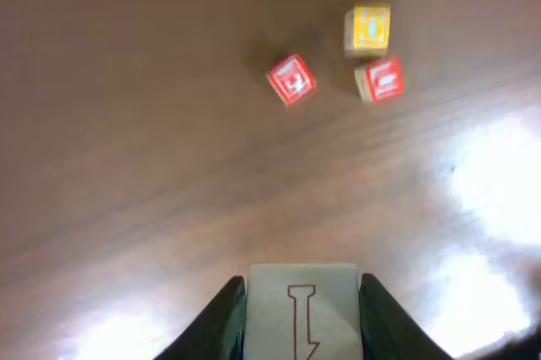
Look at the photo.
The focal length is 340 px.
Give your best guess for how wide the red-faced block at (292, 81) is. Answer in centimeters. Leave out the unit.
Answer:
3.1
